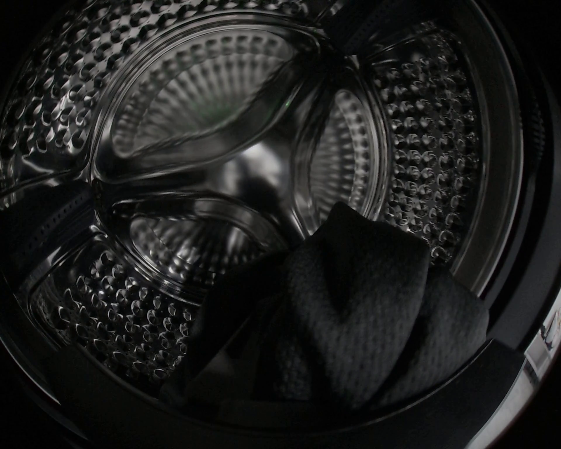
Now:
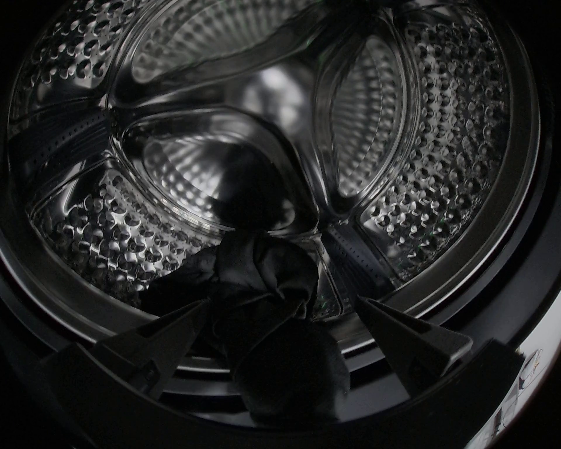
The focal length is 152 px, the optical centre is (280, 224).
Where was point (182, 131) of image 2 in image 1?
[168, 210]
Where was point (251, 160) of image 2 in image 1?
[238, 233]
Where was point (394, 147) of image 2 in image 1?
[372, 194]
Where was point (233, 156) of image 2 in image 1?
[220, 233]
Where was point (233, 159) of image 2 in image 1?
[220, 235]
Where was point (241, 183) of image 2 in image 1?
[231, 255]
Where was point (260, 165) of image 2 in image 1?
[247, 236]
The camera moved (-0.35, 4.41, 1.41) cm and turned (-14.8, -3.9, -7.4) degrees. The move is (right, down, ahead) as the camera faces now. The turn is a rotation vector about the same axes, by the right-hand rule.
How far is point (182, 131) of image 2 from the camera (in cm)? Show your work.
Same point in image 1: (168, 210)
Lens distortion: too large to triangulate
Depth by eye ~ 17.4 cm
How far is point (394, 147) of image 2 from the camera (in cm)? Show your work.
Same point in image 1: (372, 194)
Lens distortion: too large to triangulate
Depth by eye ~ 21.9 cm
